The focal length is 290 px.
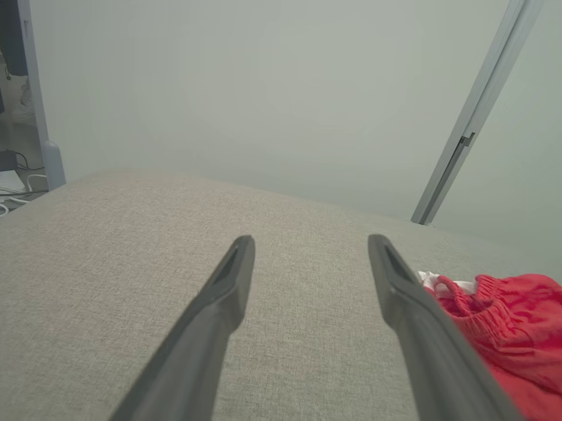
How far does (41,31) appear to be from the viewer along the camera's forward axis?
0.601 metres

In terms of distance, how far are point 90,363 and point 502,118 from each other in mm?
835

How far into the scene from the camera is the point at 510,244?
0.770 m

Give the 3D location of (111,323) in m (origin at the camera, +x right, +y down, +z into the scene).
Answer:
(-0.119, 0.080, 0.219)

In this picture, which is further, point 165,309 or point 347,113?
point 347,113

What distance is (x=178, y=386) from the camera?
63 millimetres

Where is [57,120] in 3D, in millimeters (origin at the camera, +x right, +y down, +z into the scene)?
(-505, -206, 701)

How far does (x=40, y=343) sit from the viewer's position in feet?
0.659

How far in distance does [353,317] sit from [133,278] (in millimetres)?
189

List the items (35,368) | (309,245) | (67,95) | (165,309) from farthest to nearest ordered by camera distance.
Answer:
(67,95) → (309,245) → (165,309) → (35,368)

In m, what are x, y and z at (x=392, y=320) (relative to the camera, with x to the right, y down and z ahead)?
(0.030, 0.030, 0.077)

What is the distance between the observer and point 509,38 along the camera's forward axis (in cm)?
54.8

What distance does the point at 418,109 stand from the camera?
626 mm

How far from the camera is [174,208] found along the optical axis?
372mm

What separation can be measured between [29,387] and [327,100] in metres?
0.624

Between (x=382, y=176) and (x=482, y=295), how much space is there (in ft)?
1.630

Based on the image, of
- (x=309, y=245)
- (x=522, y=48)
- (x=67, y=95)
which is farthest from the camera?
(x=67, y=95)

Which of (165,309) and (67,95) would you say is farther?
(67,95)

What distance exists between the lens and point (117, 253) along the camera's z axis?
0.285 m

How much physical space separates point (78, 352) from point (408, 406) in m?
0.221

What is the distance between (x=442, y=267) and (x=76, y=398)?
1.176 ft

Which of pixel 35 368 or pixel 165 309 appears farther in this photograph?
pixel 165 309

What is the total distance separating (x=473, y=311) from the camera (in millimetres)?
239
